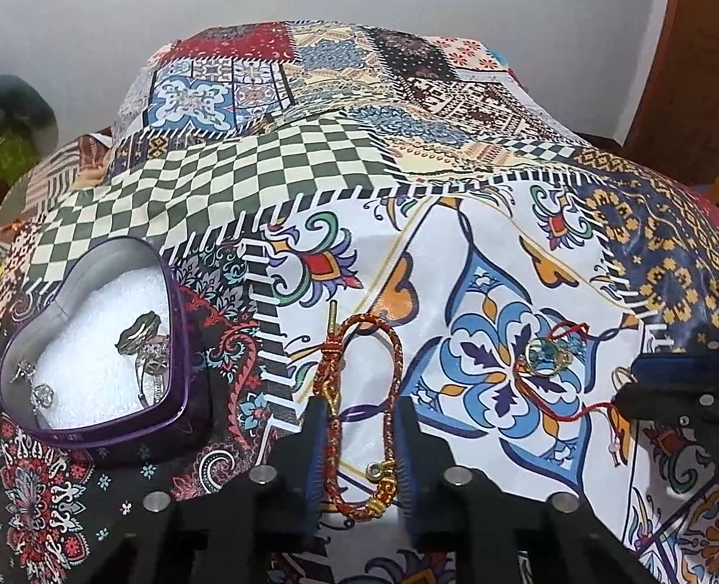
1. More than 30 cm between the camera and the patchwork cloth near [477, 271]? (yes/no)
No
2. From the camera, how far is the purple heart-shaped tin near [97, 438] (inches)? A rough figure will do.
Estimated at 3 in.
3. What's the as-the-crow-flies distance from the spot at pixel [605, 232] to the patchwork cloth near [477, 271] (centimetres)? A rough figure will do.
The distance is about 11 cm.
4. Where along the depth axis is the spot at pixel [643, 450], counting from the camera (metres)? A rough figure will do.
Close to 0.11 m.
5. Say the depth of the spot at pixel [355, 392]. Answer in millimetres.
The depth is 128 mm.
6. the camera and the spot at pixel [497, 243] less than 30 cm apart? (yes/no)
Yes
